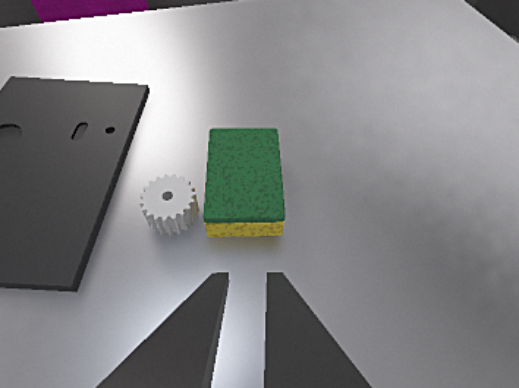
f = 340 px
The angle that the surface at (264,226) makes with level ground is 89 degrees.
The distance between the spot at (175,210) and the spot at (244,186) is 5 cm.
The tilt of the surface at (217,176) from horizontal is 0 degrees.
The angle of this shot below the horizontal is 56 degrees.
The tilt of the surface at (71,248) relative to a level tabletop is 0 degrees.
